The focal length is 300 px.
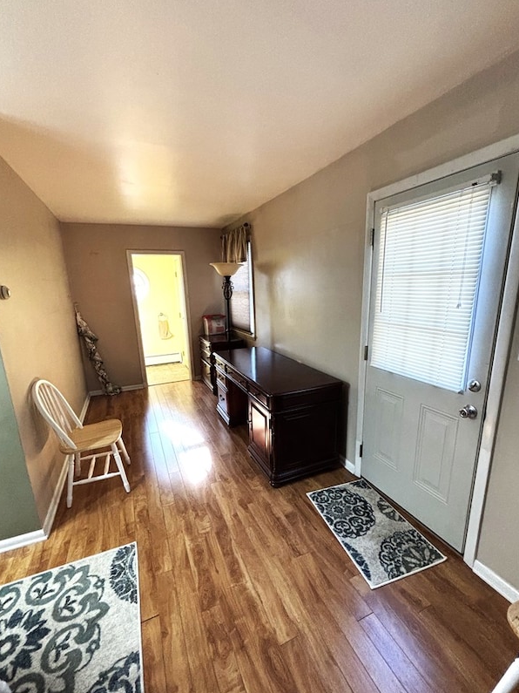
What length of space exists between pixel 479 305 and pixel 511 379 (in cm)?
37

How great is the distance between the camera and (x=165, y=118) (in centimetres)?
166

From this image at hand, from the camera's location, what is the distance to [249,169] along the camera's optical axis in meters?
2.44

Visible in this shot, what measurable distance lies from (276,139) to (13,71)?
4.39 feet

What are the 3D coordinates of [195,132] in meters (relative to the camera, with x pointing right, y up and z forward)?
(-0.39, 1.28, 1.84)

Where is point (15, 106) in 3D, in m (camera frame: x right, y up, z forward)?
(-1.21, 1.18, 1.49)

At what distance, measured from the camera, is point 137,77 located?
133cm

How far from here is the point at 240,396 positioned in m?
3.28

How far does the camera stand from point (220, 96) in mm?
1492

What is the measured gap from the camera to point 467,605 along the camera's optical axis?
4.57 feet

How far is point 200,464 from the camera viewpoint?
2.62 meters

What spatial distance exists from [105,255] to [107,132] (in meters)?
2.85

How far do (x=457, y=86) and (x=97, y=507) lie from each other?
326 centimetres

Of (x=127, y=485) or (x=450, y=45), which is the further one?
(x=127, y=485)

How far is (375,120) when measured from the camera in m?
1.75

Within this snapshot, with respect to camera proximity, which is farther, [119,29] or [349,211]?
[349,211]

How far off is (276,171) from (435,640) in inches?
119

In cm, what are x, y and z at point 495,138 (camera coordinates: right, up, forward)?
(103, 90, 134)

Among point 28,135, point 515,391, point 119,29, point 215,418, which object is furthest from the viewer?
point 215,418

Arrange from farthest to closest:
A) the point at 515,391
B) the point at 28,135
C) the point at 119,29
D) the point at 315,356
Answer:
the point at 315,356
the point at 28,135
the point at 515,391
the point at 119,29

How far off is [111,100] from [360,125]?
135 centimetres

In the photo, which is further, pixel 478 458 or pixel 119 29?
pixel 478 458

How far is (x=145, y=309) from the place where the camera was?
5.98 meters
